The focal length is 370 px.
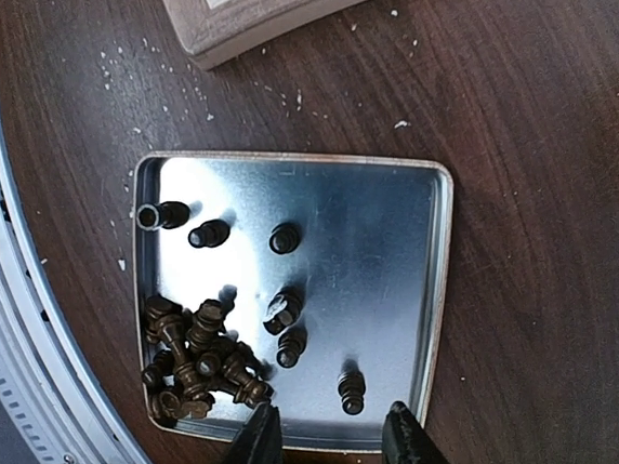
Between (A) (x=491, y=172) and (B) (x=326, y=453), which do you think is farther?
(B) (x=326, y=453)

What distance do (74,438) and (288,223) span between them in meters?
0.25

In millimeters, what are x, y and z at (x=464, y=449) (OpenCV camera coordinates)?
(102, 146, 201)

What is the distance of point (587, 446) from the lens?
0.644 ft

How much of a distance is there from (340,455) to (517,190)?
0.641 feet

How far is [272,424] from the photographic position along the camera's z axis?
0.09 metres

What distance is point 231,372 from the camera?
0.610ft

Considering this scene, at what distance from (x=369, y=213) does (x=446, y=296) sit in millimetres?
64

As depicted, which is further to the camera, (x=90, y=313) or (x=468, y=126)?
(x=90, y=313)

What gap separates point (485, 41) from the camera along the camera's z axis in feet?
0.58

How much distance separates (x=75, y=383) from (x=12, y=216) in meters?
0.13

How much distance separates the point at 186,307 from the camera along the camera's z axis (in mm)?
201

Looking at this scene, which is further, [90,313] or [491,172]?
[90,313]

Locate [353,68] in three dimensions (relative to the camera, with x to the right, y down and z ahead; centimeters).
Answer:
(2.3, -8.8, 18.3)

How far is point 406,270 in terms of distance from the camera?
19.0 cm

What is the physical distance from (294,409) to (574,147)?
0.761 feet

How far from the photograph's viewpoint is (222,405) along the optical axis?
0.671ft

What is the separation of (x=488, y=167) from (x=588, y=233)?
8.3 centimetres

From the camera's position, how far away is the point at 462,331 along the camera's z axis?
193mm

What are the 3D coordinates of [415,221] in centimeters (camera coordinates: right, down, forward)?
(5.5, -0.6, 18.7)

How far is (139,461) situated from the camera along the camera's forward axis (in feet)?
0.71
